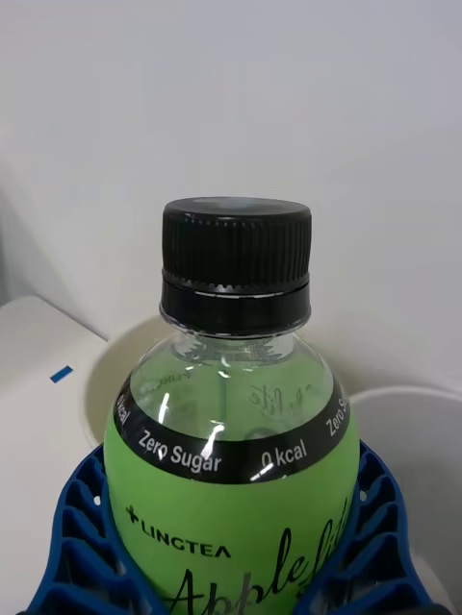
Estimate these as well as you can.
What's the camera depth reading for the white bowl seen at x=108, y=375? Roughly 35.5 centimeters.
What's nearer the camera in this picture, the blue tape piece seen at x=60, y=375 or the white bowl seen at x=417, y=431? The white bowl.
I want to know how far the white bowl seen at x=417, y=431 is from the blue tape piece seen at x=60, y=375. Roughly 54.8 centimeters.
